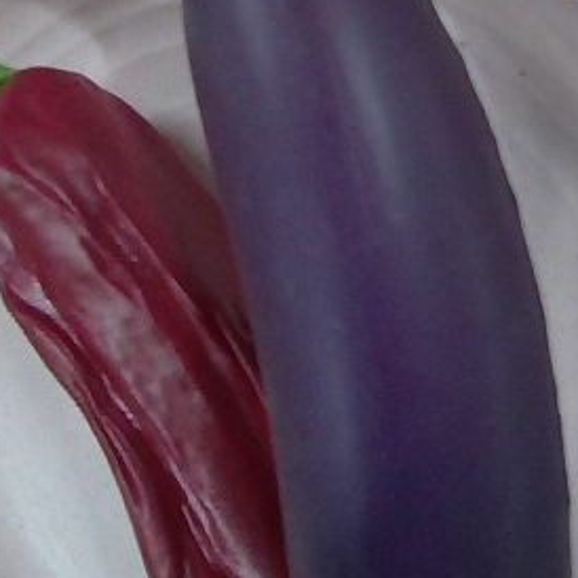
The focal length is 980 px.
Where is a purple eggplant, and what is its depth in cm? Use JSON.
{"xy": [395, 313], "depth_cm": 11.3}
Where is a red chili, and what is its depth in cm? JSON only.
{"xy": [100, 239], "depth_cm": 16.1}
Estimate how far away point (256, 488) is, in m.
0.158
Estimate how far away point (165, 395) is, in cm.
15.9
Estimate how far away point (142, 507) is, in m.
0.161
